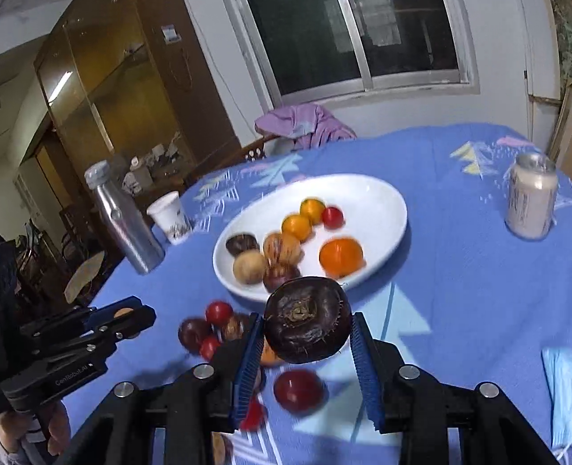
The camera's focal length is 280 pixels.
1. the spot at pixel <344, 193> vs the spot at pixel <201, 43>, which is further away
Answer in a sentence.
Comparing the spot at pixel <344, 193> with the spot at pixel <201, 43>, the object at greater depth is the spot at pixel <201, 43>.
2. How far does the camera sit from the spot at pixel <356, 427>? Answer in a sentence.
As far as I can tell, the spot at pixel <356, 427> is 16.4 centimetres from the camera.
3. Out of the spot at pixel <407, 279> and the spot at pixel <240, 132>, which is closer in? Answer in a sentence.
From the camera's viewpoint, the closer of the spot at pixel <407, 279> and the spot at pixel <240, 132> is the spot at pixel <407, 279>.
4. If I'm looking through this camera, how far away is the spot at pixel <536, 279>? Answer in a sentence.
Seen from the camera, the spot at pixel <536, 279> lies at a depth of 19.1 centimetres.
